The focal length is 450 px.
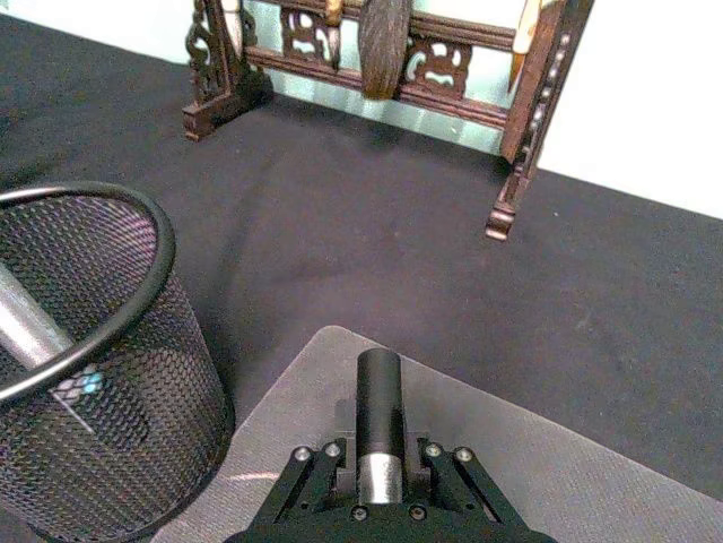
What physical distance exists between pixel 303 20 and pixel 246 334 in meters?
0.224

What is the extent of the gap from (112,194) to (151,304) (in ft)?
0.180

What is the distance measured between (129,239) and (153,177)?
19.0cm

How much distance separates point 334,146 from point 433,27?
12.0 cm

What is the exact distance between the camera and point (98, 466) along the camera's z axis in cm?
12.5

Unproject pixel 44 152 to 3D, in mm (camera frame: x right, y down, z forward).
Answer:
(-243, -93, 341)

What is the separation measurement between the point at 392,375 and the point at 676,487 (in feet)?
0.407

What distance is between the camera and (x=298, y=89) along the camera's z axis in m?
0.413

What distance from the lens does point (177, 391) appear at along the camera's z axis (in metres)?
0.141

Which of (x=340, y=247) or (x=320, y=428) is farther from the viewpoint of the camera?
(x=340, y=247)

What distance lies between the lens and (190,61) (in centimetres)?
33.0

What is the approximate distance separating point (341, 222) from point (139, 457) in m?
0.185

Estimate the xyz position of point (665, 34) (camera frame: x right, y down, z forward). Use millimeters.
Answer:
(178, -138, 256)

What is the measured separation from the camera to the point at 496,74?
29.9 cm

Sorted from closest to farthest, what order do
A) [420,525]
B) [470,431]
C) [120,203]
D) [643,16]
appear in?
[420,525], [120,203], [470,431], [643,16]

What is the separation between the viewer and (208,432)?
165 millimetres

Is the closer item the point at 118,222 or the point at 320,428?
the point at 118,222

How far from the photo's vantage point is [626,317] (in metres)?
0.235

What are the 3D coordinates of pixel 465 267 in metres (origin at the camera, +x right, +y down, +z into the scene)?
(0.063, -0.002, 0.260)

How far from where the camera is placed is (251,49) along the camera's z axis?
338 mm

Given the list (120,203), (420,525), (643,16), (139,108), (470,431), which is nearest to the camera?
(420,525)

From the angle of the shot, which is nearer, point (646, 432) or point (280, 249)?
point (646, 432)

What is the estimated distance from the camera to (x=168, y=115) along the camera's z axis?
38.7 centimetres
